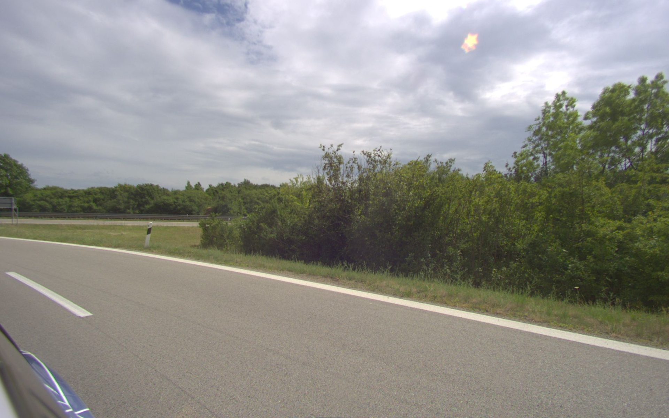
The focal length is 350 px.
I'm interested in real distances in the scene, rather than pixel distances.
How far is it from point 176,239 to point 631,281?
28.7 m

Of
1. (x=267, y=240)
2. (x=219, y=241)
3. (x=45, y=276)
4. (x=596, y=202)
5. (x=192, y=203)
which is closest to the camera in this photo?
(x=45, y=276)

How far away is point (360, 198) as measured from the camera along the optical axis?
14.7m

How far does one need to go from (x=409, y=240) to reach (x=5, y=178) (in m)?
89.8

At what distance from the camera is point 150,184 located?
7170cm

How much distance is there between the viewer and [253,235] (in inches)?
776

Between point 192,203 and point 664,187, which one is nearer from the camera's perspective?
point 664,187

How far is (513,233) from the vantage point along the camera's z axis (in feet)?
39.3

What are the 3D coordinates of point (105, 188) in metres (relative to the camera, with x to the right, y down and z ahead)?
(-48.17, -3.95, 74.92)

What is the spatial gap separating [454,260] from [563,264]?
12.3 ft

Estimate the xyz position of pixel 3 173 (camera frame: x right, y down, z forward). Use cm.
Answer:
(-6481, -651, 6914)

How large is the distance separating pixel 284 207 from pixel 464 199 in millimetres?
9986

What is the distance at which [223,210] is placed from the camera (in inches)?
2639

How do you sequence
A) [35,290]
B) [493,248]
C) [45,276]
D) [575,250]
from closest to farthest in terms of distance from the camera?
1. [35,290]
2. [45,276]
3. [575,250]
4. [493,248]

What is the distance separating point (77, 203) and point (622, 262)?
81.3 metres

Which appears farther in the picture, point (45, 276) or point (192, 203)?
point (192, 203)

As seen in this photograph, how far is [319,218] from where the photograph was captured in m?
13.9

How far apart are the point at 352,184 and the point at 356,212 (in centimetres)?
114

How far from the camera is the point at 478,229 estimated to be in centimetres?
1225

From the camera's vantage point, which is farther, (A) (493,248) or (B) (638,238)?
(A) (493,248)

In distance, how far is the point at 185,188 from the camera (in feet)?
250

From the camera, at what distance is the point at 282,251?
15946 millimetres

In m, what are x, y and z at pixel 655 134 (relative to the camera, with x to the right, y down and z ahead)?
(12.59, -2.74, 13.39)
